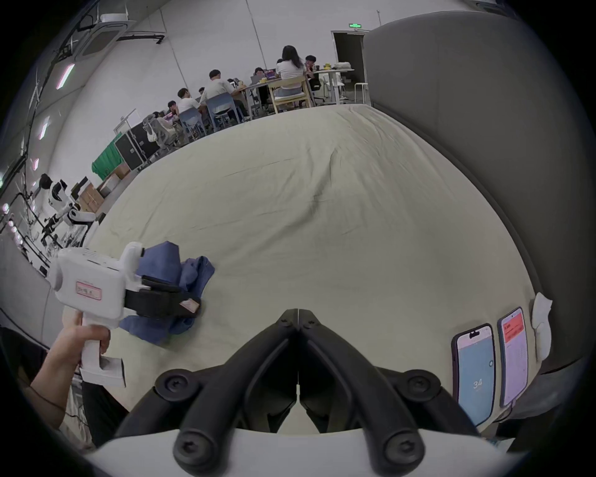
Question: I want to know how far the spot at pixel x=259, y=111 is from the camera. In cm, please. Number only.
Answer: 318.8

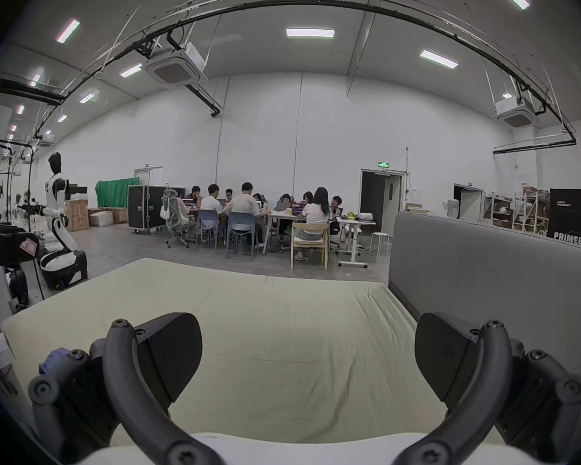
Question: I want to know how far the spot at pixel x=169, y=208 is from the camera. In cm, please. Number only.
Answer: 337.8

